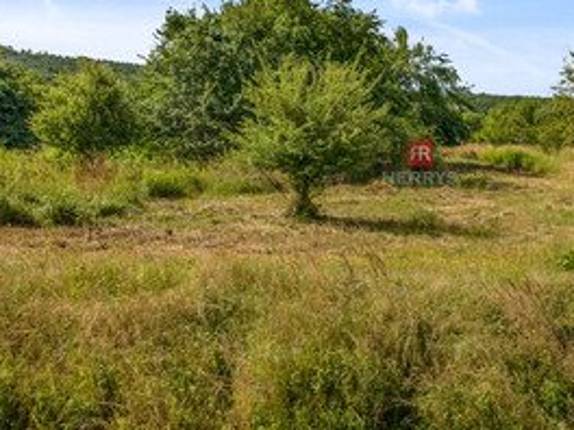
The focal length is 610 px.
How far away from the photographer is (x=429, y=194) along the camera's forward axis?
20.2 meters

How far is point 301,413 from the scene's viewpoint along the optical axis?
527 centimetres

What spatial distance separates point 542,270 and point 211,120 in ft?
67.3

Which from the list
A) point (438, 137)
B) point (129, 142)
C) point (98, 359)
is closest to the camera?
point (98, 359)

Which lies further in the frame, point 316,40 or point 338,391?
point 316,40

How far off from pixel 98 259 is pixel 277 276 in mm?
2569

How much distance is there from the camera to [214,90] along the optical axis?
2654 cm

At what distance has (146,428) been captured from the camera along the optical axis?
5336mm

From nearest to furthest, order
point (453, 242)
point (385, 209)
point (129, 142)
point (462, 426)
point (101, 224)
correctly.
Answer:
point (462, 426) → point (453, 242) → point (101, 224) → point (385, 209) → point (129, 142)

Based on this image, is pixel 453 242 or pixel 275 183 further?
pixel 275 183

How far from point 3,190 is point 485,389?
435 inches

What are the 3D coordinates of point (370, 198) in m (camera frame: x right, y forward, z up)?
(2.68, 18.80, 0.53)

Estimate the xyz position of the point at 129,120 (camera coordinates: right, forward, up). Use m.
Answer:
(-5.63, 24.51, 3.66)

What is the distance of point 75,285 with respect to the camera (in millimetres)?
7182

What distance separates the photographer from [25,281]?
721 cm

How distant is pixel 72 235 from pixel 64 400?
20.0 ft

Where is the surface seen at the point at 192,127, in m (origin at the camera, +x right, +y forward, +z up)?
(-3.66, 26.45, 3.74)

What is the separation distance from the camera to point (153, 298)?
6.65m

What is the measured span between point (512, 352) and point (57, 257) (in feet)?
19.0

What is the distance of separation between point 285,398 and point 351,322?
0.96m

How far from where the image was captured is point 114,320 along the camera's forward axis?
6341 mm

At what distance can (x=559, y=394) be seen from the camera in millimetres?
5205

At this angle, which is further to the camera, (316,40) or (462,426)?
(316,40)
